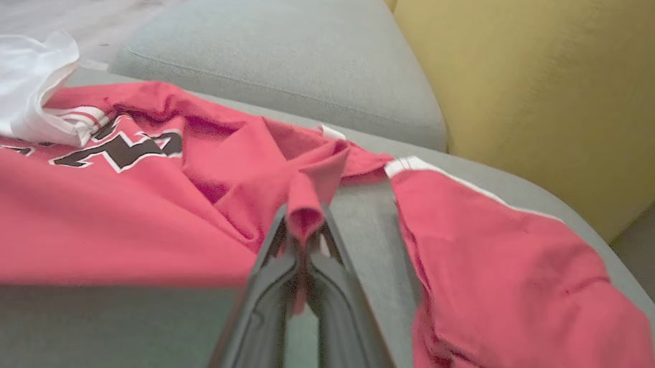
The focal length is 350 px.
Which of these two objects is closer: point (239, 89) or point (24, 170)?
point (24, 170)

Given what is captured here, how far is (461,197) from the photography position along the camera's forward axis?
0.827 ft

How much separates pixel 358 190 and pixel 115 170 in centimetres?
17.8

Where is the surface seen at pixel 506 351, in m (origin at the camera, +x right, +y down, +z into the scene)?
(0.087, 0.082, 0.178)

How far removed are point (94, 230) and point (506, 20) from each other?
2.038 feet

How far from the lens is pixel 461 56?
2.193 ft

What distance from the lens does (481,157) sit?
55.7 centimetres

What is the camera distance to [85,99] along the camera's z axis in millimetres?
237

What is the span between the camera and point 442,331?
17.6cm

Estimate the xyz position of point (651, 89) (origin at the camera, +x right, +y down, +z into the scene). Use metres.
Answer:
(0.396, -0.117, 0.449)

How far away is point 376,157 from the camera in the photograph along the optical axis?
32.0 cm

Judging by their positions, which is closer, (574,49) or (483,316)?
(483,316)

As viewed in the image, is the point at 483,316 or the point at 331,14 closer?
the point at 483,316

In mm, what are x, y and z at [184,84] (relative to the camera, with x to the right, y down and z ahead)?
(-209, -146, 499)

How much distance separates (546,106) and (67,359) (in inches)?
21.94

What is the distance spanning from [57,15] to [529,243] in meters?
1.792

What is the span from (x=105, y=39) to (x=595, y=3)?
4.814 ft

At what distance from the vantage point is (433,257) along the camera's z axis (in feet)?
0.672

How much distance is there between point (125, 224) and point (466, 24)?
2.362ft

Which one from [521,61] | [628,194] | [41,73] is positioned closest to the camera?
[41,73]

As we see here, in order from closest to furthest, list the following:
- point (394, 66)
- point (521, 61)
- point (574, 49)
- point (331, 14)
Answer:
point (574, 49), point (521, 61), point (394, 66), point (331, 14)

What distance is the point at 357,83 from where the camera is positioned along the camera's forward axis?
562 mm

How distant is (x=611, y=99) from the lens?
0.461 m
